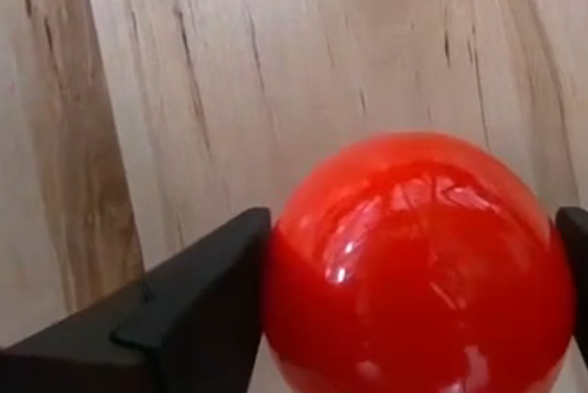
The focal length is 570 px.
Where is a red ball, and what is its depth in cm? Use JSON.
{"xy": [421, 300], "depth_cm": 8.1}
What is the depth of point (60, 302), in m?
0.114
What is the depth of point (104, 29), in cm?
11.7
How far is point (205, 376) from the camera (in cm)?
7.3
